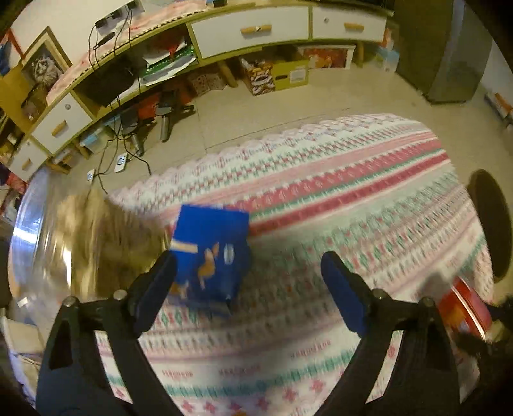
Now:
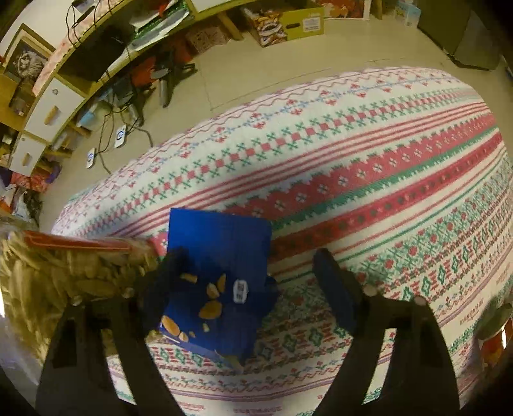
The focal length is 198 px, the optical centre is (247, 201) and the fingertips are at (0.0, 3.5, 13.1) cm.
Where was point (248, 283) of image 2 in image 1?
[234, 248]
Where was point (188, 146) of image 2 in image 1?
[199, 168]
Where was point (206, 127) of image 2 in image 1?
[211, 158]
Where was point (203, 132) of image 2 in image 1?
[210, 160]
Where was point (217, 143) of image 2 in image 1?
[219, 167]
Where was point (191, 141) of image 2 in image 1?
[202, 165]
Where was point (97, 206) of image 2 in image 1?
[122, 206]
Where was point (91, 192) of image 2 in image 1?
[113, 195]
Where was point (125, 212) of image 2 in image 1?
[148, 209]
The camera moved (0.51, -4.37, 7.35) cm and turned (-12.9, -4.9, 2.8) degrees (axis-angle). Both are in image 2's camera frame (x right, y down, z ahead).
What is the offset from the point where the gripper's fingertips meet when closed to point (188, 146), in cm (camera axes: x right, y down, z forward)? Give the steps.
In image 1: (199, 168)
Lens distortion: too large to triangulate
Depth by eye ≈ 14.3 cm
Right of the camera ≈ -4.5 cm
Down from the camera ≈ -4.2 cm
From the fingertips = (right, down, depth) - fingertips = (-4.5, -4.2, 14.3) - (0.0, 3.5, 13.1) = (-4.5, -7.7, 1.2) cm
Between the fingers? no
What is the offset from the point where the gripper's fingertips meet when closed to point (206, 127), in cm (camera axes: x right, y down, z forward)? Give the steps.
In image 1: (211, 158)
Lens distortion: too large to triangulate
Depth by eye ≈ 14.5 cm
Right of the camera ≈ -3.3 cm
Down from the camera ≈ -5.8 cm
From the fingertips = (right, down, depth) - fingertips = (-3.3, -5.8, 14.5) - (0.0, 3.5, 13.1) = (-3.3, -9.3, 1.4) cm
Between the fingers? no
